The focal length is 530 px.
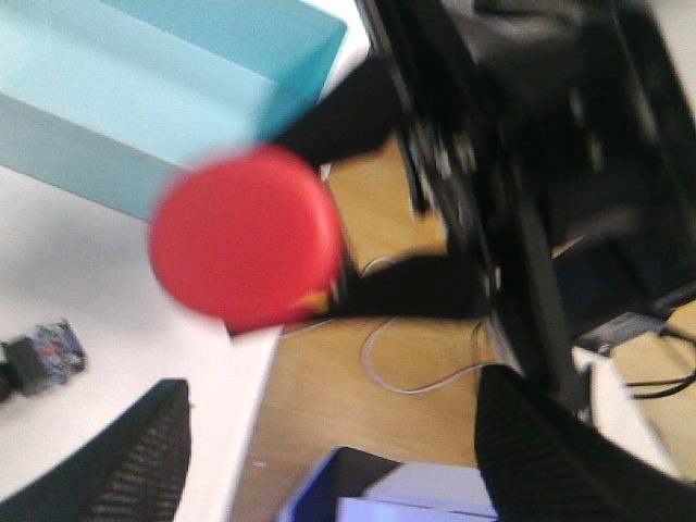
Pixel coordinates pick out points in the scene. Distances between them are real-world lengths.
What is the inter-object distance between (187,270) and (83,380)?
27.9 cm

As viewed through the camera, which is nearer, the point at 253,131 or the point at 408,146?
the point at 408,146

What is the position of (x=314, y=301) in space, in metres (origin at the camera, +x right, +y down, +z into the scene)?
(-0.010, 0.019, 0.163)

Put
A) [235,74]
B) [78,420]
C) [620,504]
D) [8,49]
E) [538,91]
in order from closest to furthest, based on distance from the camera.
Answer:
1. [620,504]
2. [538,91]
3. [78,420]
4. [8,49]
5. [235,74]

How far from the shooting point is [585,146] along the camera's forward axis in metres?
0.144

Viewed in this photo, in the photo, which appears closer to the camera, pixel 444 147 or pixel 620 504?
pixel 620 504

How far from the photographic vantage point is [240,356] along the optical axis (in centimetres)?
42.8

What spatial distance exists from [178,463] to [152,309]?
32.4 centimetres

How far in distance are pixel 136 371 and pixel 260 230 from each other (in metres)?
0.294

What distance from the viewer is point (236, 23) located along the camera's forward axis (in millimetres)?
537

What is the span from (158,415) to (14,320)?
0.345 m

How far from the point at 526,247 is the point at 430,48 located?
6.5 cm

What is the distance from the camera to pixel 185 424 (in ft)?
0.404

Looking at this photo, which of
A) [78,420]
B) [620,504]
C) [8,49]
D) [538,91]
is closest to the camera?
[620,504]

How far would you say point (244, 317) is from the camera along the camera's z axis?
159 millimetres

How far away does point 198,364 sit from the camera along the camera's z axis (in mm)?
413

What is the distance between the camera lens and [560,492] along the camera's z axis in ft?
0.315

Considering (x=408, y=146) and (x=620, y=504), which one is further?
(x=408, y=146)

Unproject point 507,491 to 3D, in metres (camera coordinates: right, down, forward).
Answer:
(0.035, 0.055, 0.118)

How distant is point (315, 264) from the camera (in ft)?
0.514

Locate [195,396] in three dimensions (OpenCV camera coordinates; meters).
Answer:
(-0.114, 0.117, 0.402)

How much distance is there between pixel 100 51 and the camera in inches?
20.13
